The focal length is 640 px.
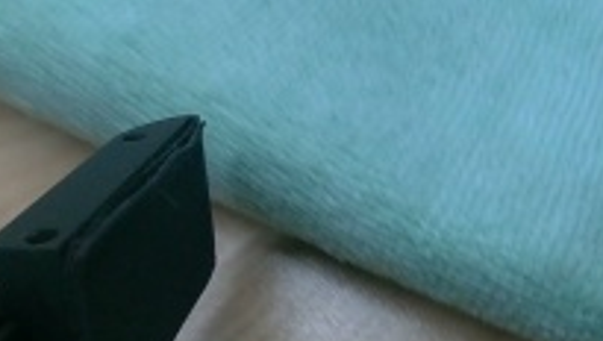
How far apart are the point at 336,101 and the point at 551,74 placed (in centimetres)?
4.3

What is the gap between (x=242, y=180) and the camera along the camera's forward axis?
11.1cm

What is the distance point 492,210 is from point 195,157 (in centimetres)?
4.7

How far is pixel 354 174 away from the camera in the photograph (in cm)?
10.7

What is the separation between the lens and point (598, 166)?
106 mm

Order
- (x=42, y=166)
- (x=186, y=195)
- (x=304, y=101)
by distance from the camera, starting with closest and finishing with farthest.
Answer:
1. (x=186, y=195)
2. (x=304, y=101)
3. (x=42, y=166)

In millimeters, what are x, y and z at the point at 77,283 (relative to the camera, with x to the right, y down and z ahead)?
(-22, 12, 70)

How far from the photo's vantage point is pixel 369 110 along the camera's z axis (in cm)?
11.4

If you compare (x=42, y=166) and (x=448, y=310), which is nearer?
(x=448, y=310)

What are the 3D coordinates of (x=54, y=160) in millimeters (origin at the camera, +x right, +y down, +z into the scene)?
(-48, -2, 137)

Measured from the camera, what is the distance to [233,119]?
4.40 inches

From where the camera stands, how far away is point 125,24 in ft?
0.407

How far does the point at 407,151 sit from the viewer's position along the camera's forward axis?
0.107 metres

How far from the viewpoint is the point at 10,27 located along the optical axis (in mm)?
121

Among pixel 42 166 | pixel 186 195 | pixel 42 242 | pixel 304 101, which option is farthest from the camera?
pixel 42 166

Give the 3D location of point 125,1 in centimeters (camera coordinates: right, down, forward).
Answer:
(-3.3, -3.2, 12.8)

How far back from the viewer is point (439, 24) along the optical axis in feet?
0.419

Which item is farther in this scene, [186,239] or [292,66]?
[292,66]

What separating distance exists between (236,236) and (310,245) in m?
0.014

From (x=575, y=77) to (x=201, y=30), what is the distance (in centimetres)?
7.2

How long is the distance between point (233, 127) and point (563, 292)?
0.061 meters

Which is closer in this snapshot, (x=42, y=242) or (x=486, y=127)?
(x=42, y=242)

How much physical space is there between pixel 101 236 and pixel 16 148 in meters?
0.077
